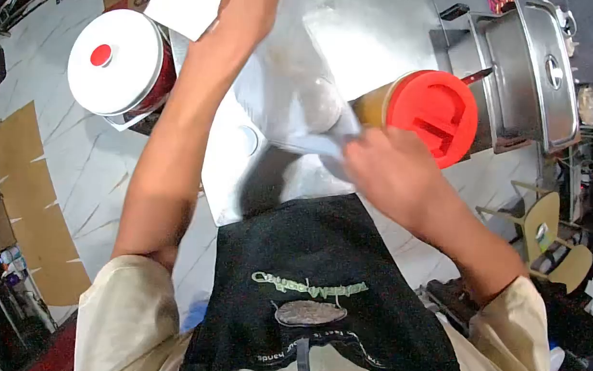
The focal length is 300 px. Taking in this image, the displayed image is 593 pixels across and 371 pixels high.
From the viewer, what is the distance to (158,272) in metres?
0.261

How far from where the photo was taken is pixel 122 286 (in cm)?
23.1

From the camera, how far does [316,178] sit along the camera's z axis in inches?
26.06

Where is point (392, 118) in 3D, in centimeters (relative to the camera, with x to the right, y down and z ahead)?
(14.6, -10.0, 42.4)

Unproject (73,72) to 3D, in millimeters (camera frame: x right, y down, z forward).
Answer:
(-545, -272, 535)

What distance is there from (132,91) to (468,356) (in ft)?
2.375

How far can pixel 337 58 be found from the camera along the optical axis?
2.039ft

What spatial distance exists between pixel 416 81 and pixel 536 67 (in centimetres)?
28.1

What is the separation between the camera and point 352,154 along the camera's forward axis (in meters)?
0.281

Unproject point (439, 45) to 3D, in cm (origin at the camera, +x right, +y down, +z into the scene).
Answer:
(38.3, -36.4, 65.8)

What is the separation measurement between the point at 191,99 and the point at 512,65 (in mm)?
675

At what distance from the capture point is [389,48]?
0.637m

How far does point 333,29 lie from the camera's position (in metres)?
0.614

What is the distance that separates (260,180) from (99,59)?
47.4cm

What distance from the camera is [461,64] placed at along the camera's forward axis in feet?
2.152

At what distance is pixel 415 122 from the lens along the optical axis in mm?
430
